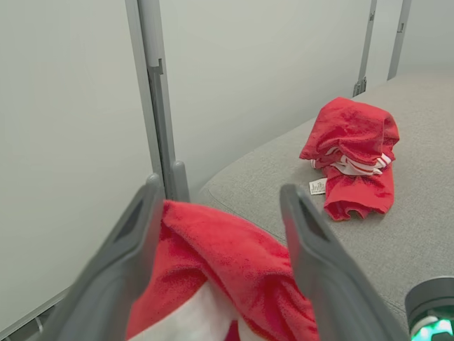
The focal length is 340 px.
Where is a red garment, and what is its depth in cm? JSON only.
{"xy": [354, 136], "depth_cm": 47.9}
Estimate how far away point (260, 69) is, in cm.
99.3
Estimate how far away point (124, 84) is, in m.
0.684
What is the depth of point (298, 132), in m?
0.740
